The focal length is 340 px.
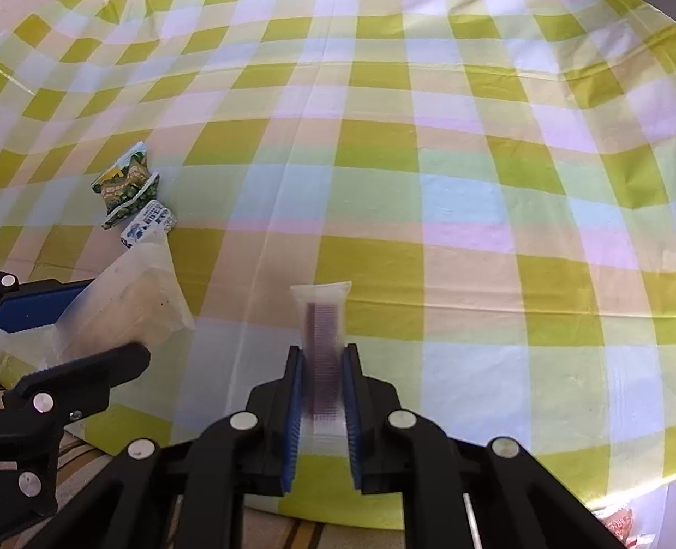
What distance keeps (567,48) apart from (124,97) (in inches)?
20.06

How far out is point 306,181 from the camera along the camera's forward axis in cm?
20.6

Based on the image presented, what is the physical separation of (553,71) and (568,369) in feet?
0.98

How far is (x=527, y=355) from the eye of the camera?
0.482 feet

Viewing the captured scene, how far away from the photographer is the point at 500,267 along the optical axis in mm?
172

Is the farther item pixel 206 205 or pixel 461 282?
pixel 206 205

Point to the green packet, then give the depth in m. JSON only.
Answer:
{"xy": [123, 183], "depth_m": 0.191}

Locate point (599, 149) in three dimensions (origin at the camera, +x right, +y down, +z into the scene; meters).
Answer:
(0.231, -0.108, 0.213)

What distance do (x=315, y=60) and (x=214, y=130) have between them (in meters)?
0.14

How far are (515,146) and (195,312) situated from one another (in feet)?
0.82

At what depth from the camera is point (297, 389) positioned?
94 mm

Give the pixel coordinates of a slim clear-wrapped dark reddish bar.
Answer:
(322, 347)

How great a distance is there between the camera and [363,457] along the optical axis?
0.233 ft

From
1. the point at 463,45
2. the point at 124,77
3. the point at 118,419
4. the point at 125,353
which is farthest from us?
the point at 124,77

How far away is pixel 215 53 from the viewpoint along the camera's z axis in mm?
321

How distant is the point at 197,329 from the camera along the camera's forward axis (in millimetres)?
159

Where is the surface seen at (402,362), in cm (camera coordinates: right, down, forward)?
(3.0, 4.0, 15.0)

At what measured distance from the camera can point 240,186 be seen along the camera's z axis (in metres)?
0.21

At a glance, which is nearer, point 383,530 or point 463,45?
point 383,530

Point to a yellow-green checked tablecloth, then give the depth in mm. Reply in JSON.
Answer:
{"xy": [435, 134], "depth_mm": 229}
